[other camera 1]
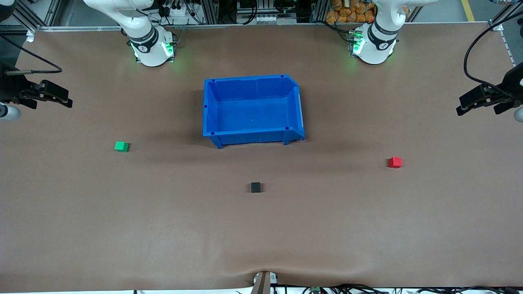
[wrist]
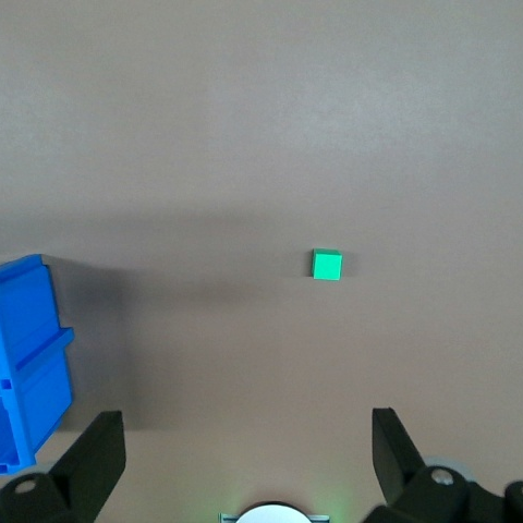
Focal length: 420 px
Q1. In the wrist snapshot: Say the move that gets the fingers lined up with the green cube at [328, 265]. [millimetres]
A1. Right 83 mm; up 10 mm.

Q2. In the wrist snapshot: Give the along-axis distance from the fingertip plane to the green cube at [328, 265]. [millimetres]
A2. About 403 mm.

